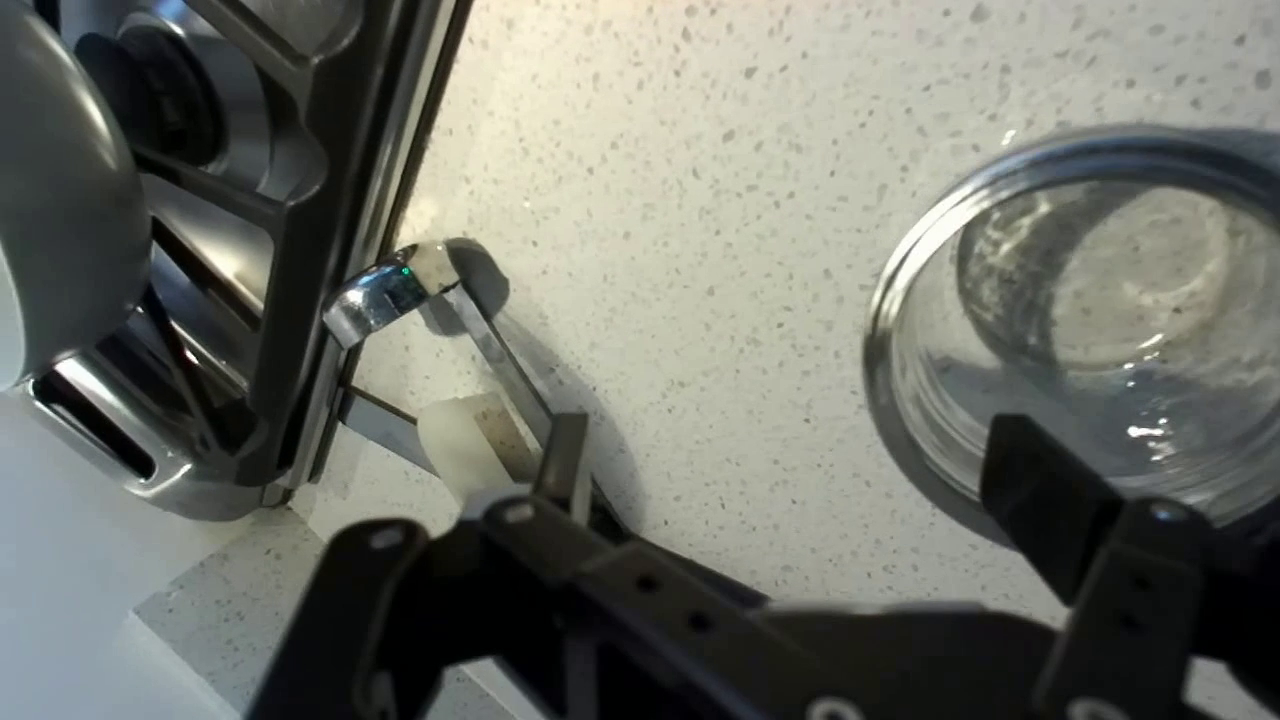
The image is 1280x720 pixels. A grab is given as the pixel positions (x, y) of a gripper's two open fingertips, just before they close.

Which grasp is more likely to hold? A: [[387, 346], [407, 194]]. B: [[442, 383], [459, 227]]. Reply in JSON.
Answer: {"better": "A", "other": "slips"}

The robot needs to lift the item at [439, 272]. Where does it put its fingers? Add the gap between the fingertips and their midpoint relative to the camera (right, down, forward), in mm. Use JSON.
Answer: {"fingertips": [[376, 235], [441, 327]], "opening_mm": 44, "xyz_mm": [-94, -32, 293]}

